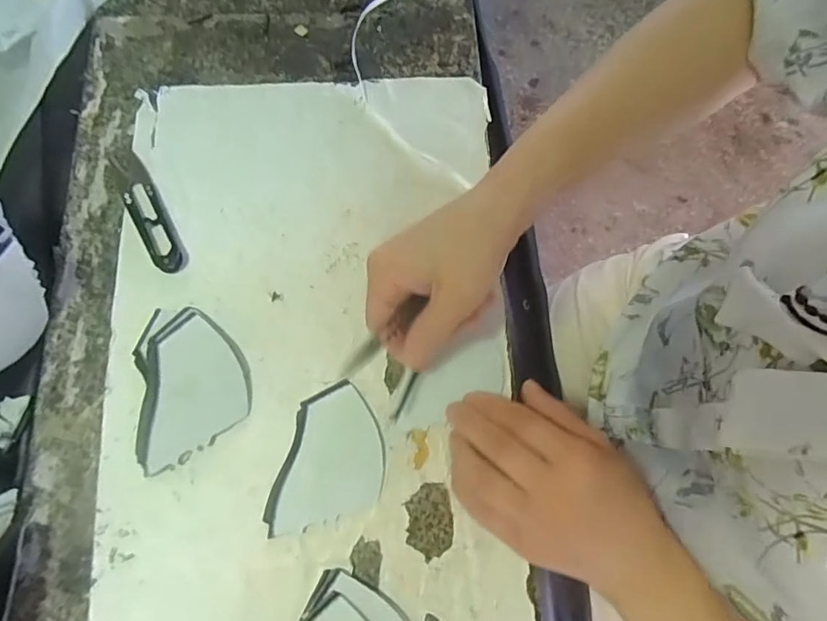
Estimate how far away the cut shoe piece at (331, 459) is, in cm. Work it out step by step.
Opposite edges: (349, 381), (296, 534)
Real size ≈ 9.9 cm
Size in the image = √((349 - 296)² + (534 - 381)²) = 162 px
Focal length ≈ 520 px
Distance from the camera = focal length · real size / size in the image = 520 · 9.9 / 162 = 31.8 cm
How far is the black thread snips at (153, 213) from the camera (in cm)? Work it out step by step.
Opposite edges: (120, 153), (176, 274)
Real size ≈ 9.2 cm
Size in the image = √((176 - 120)² + (274 - 153)²) = 133 px
Distance from the camera = focal length · real size / size in the image = 520 · 9.2 / 133 = 36.0 cm
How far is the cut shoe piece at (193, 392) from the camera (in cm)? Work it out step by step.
Opposite edges: (158, 309), (158, 474)
Real size ≈ 10.4 cm
Size in the image = 474 - 309 = 165 px
Distance from the camera = focal length · real size / size in the image = 520 · 10.4 / 165 = 32.8 cm
